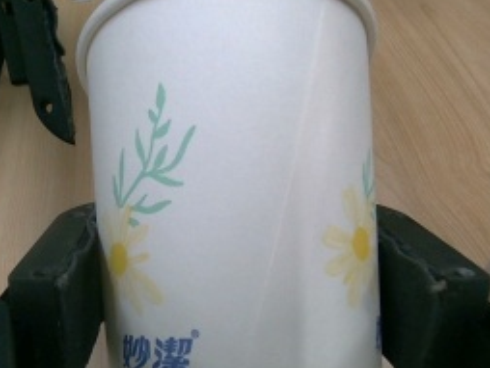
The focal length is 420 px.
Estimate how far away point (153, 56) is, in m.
0.074
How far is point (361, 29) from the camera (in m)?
0.083
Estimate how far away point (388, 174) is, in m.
0.238
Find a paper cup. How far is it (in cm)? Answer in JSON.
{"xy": [224, 60], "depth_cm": 7.1}
